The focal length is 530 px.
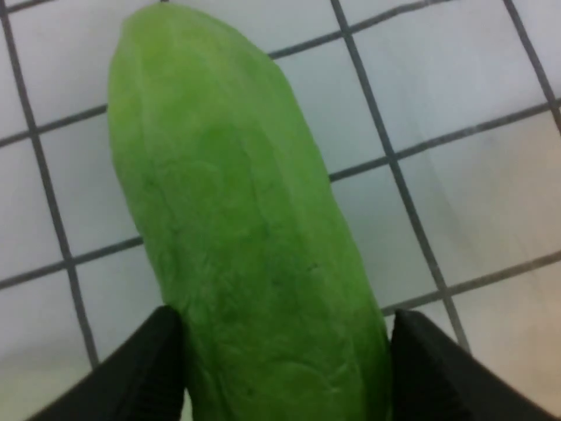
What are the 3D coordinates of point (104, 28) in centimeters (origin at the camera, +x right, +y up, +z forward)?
(-5.1, 5.2, 15.3)

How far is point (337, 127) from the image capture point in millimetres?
146

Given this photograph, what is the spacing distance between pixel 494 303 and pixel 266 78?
8.2 centimetres

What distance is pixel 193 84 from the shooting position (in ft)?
0.34

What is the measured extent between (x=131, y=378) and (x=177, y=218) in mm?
32

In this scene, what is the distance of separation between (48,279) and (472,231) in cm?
11.4

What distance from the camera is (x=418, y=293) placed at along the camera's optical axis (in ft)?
0.45

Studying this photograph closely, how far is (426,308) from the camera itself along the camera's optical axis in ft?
0.45

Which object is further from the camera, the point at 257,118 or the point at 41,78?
the point at 41,78

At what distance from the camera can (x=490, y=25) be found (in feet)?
0.49

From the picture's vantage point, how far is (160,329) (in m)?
0.10

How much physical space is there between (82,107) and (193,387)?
0.289ft

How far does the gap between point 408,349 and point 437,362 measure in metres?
0.01

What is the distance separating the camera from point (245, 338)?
9.8 cm

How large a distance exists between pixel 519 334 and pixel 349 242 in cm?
5.9

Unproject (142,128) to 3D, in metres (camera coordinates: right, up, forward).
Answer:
(-0.028, 0.016, 0.106)

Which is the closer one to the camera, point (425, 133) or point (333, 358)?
point (333, 358)

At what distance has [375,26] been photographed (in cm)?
15.1

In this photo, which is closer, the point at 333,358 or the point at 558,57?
the point at 333,358

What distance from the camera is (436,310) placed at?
0.14m

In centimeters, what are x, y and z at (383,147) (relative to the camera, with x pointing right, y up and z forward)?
(2.8, 1.7, 14.5)
